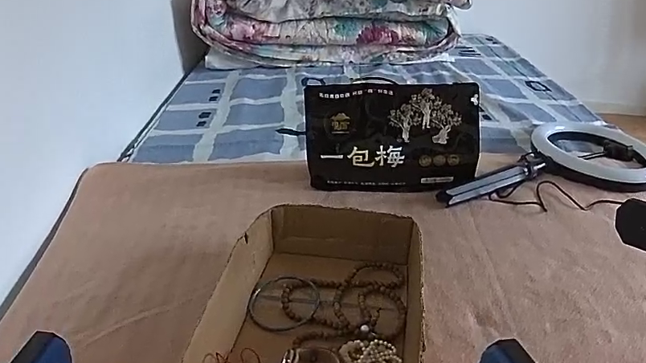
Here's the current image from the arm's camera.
With an aperture of 20 centimeters, is the gripper too narrow for the bag near column 391, row 147?
[A] Yes [B] No
-> B
The direction from the box near column 305, row 328 to the bag near column 391, row 147 in the image: down or up?
[A] up [B] down
-> A
